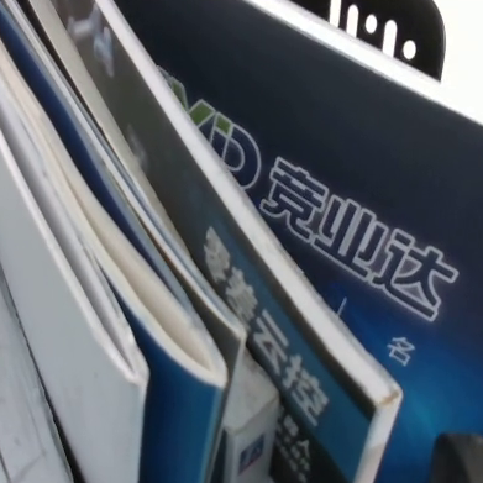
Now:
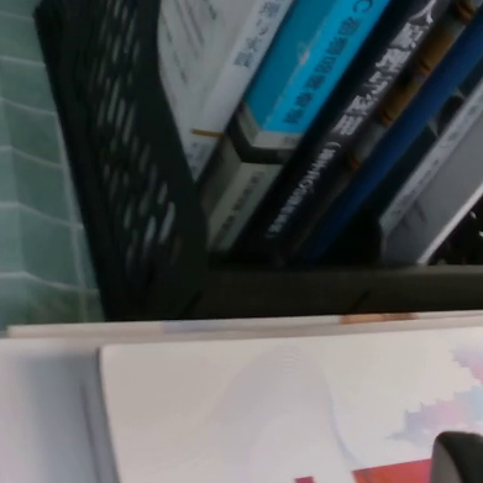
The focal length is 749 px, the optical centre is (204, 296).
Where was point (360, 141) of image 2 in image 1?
out of view
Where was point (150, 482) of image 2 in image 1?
out of view
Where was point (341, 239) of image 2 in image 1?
out of view
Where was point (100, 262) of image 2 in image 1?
out of view
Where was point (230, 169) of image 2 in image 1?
out of view
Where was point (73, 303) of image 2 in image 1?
out of view
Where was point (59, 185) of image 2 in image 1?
out of view
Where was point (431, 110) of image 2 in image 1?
out of view
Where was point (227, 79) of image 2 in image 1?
out of view
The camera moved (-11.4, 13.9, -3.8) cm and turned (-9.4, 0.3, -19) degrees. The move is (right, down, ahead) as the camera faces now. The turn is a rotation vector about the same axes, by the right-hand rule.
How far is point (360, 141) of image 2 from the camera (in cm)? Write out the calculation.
Match in image 1: out of view, so can't triangulate
Depth ~ 28.9 cm
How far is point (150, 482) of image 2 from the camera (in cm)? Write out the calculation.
Match in image 1: out of view, so can't triangulate
Depth ~ 23.1 cm
